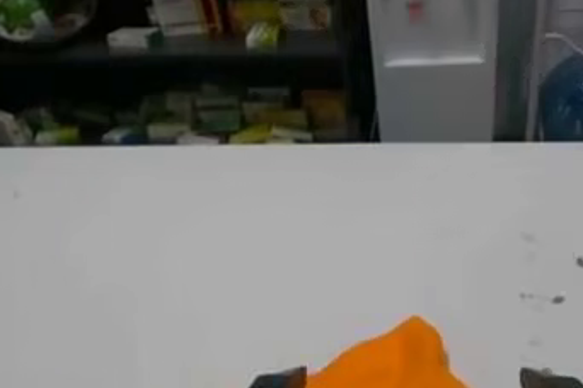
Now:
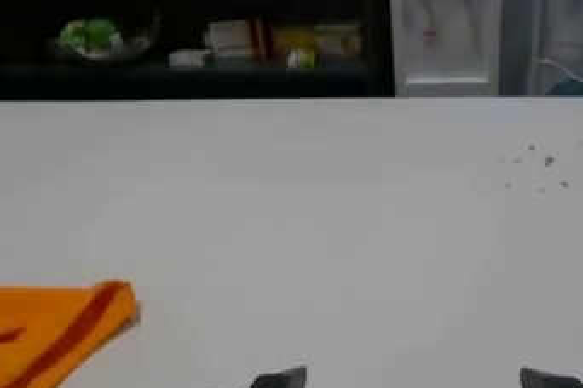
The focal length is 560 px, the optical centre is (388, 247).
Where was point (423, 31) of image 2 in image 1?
[405, 3]
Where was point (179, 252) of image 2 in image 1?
out of view
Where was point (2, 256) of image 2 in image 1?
out of view
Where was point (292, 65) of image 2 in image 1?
[251, 45]
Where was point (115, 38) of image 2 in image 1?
[38, 16]
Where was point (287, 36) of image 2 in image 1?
[246, 9]
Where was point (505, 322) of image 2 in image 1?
out of view
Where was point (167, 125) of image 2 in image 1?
out of view
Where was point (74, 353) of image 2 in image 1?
out of view
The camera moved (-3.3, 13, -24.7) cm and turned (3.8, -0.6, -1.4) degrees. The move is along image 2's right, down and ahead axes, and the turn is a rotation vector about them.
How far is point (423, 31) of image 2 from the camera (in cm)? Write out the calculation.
Match in image 1: (405, 3)
Lens distortion: small
Corrected for the turn = (405, 3) rotated by (-3.8, 0.6, 1.4) degrees = (416, 46)
Shift in y = 46 - 31 = 15 px
Pixels from centre = 46 - 247 = -201 px
Depth = (focal length * move down - pixels from centre * move ahead) / shift = (560 * 13 - (-201) * (-24.7)) / 15 = (7280 - 4964.7) / 15 = 2315.3 / 15 = 154.4 cm
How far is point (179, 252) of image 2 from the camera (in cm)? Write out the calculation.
Match in image 1: out of view, so can't triangulate
Estimated depth: about 44.0 cm
